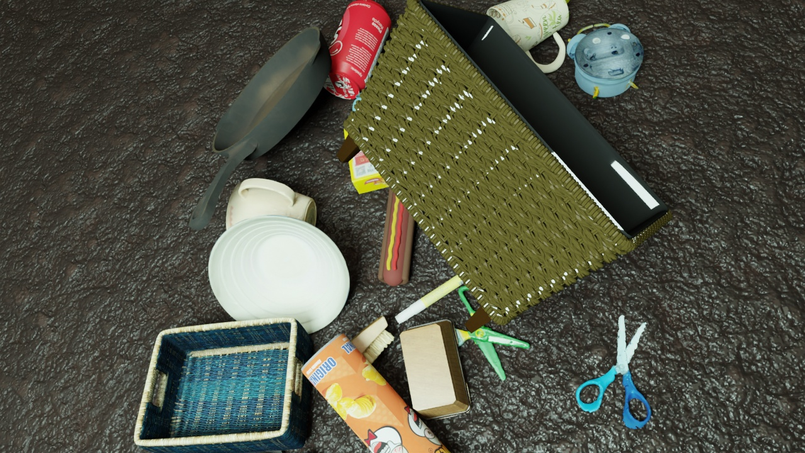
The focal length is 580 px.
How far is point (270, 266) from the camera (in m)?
0.716
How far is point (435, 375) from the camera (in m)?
0.642
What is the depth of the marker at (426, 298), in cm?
73.7
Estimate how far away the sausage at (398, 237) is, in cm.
76.8
